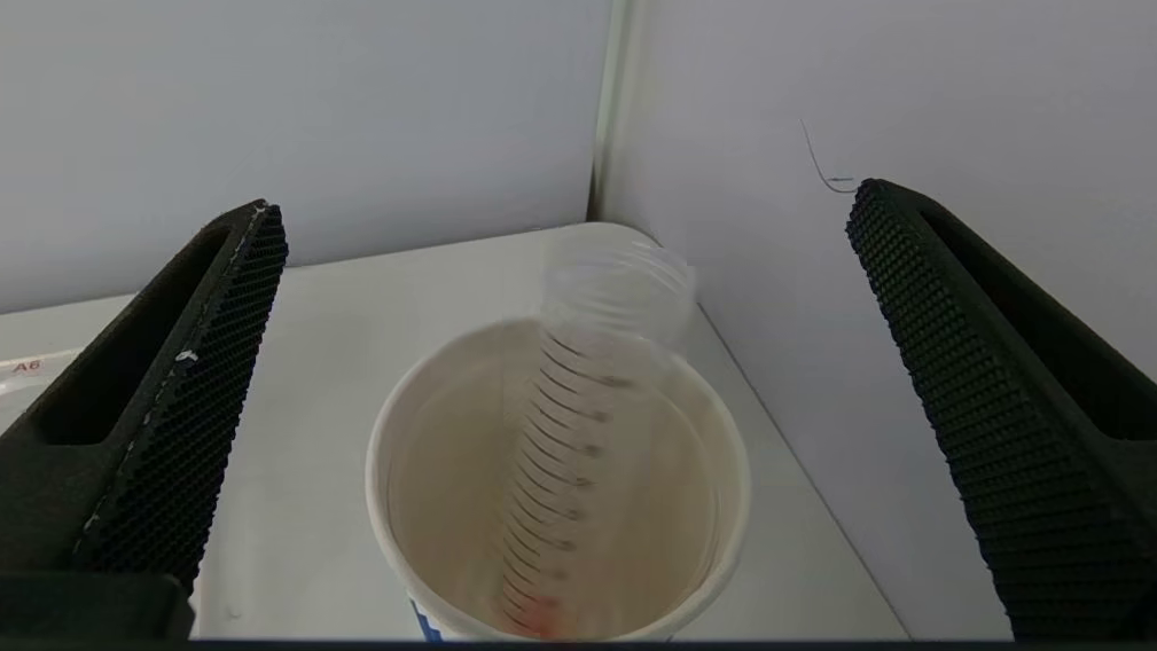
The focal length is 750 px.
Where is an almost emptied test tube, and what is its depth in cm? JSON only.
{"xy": [618, 285], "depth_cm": 31.0}
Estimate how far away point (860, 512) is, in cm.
22.7
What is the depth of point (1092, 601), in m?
0.07
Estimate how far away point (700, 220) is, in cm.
29.6
